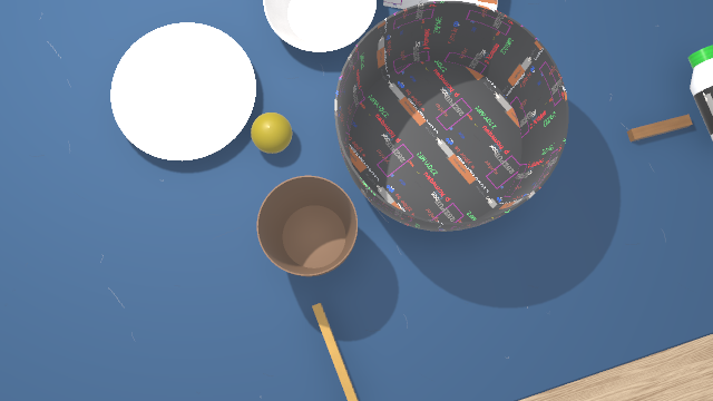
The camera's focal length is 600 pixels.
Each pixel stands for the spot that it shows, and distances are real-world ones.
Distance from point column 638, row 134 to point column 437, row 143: 8.4 inches
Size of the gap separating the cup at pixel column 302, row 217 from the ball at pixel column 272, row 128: 2.1 inches
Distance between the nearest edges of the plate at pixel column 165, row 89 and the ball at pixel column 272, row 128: 0.3 inches
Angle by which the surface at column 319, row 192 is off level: 82 degrees
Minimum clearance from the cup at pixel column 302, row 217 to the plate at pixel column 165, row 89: 3.6 inches
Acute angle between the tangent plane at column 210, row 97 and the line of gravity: 90 degrees
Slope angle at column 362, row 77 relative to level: 83 degrees
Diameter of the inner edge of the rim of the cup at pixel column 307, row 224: 3.5 inches
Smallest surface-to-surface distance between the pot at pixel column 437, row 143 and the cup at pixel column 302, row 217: 0.6 inches
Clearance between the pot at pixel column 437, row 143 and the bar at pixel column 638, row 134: 4.3 inches
